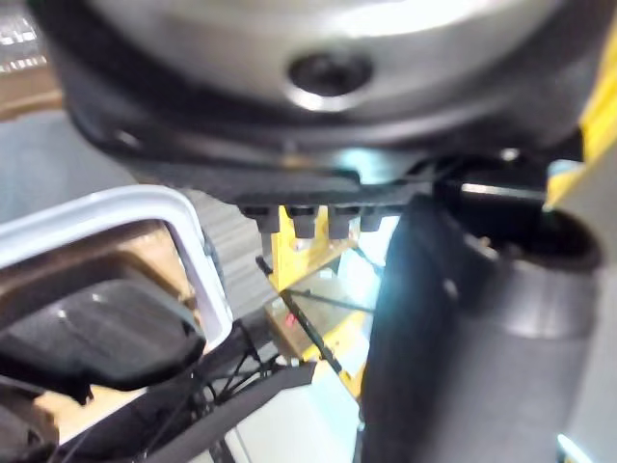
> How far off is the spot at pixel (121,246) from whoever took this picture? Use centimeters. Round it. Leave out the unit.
29
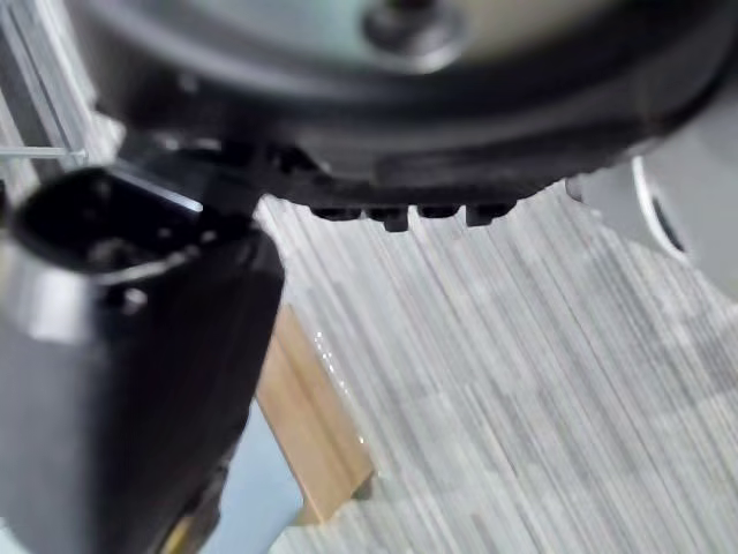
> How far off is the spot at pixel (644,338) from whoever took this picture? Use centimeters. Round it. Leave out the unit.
59
